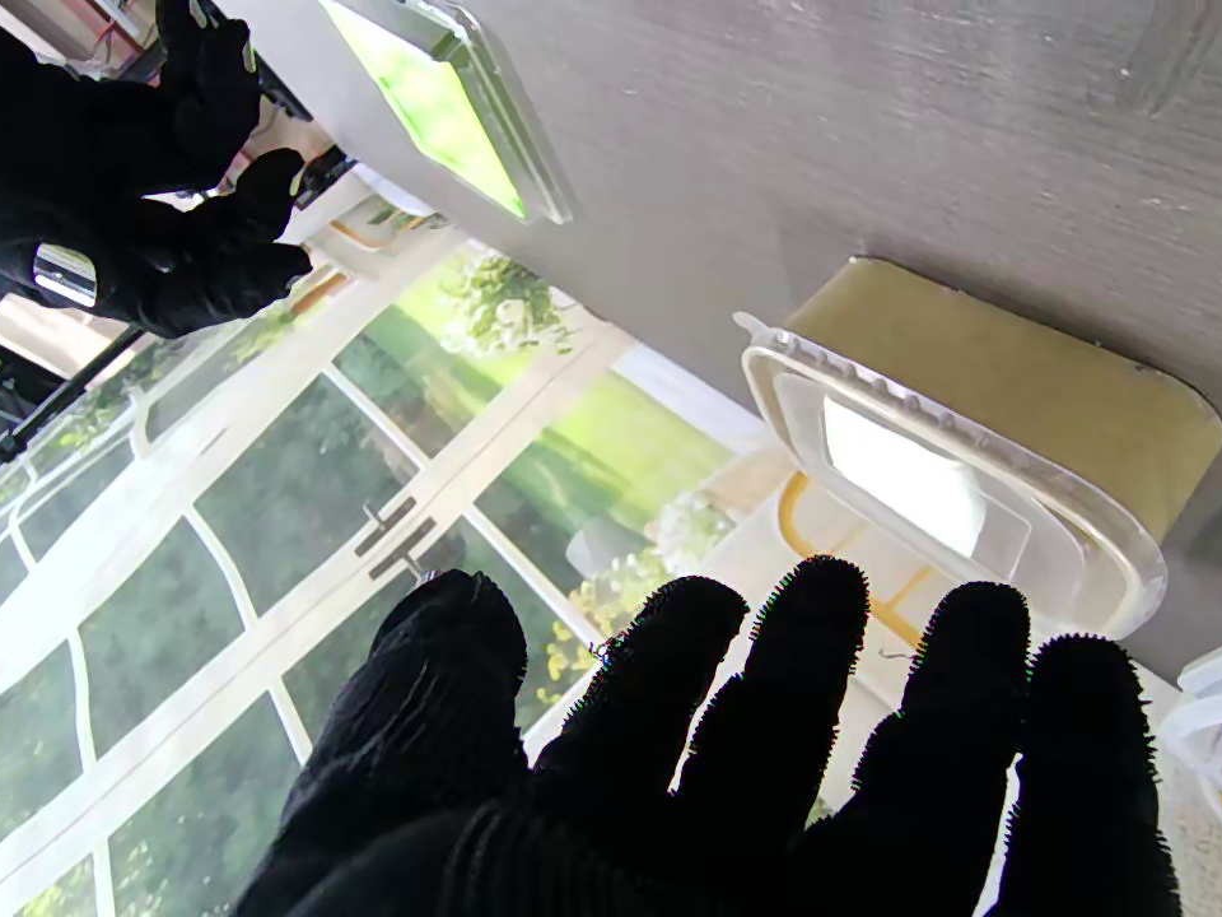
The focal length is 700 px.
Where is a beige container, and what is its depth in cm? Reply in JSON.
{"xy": [1017, 447], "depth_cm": 21.1}
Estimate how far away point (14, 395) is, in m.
3.264
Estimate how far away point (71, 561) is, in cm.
76.7
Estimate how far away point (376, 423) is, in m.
0.696
